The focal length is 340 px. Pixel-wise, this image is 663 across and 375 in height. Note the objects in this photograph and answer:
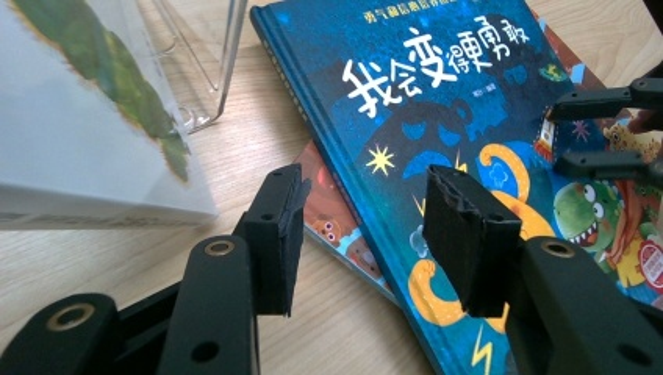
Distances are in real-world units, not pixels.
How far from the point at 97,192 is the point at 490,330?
18.6cm

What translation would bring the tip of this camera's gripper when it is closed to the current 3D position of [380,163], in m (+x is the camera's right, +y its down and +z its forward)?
(0.016, -0.019, 0.065)

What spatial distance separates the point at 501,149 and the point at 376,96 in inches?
3.57

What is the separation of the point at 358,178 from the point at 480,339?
0.344 feet

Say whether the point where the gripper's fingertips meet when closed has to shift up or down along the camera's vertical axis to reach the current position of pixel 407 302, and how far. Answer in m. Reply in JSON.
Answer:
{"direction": "down", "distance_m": 0.050}

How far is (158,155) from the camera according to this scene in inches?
4.37

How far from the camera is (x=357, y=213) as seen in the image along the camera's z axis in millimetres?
168

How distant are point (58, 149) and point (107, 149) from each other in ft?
0.057

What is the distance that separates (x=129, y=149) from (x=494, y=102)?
21.3 cm

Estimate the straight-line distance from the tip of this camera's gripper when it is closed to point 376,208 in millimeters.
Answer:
59

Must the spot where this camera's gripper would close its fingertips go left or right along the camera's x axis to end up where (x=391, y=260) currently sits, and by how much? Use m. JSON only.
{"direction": "right", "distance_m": 0.019}

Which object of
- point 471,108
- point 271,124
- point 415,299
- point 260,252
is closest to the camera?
point 260,252

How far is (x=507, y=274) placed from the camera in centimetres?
7.6

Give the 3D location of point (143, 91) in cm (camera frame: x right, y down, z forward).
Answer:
(-6.7, -3.4, 12.1)

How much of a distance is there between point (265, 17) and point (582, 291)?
0.574ft

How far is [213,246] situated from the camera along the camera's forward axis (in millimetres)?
72

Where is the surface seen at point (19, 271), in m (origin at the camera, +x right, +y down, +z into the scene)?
(-0.126, 0.034, 0.136)

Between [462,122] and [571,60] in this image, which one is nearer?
[462,122]

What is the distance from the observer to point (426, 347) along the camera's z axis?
0.543ft

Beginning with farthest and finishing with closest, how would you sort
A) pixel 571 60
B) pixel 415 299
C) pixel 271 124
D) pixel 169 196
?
pixel 571 60 > pixel 271 124 > pixel 415 299 > pixel 169 196

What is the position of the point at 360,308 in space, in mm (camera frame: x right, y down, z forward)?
(16, 66, 183)

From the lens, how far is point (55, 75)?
0.071 m

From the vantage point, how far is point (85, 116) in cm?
7.6

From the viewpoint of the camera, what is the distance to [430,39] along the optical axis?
21.3cm

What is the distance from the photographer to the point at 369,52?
0.192m

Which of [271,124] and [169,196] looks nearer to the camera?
[169,196]
